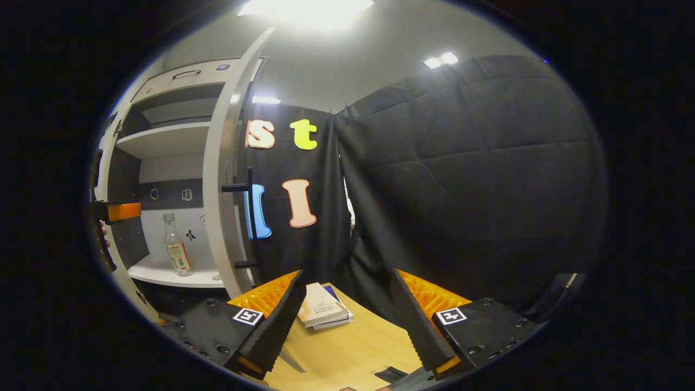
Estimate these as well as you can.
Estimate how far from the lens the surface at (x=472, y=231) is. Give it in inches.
Estimated at 21.7 in.
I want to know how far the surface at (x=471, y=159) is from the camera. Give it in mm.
Depth: 539 mm.
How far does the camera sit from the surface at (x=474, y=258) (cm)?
Roughly 53.6 cm from the viewpoint.
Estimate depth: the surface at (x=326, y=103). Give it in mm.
About 1310 mm from the camera.
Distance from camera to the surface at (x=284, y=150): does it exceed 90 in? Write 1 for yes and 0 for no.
0
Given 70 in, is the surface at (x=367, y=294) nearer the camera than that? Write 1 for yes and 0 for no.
1
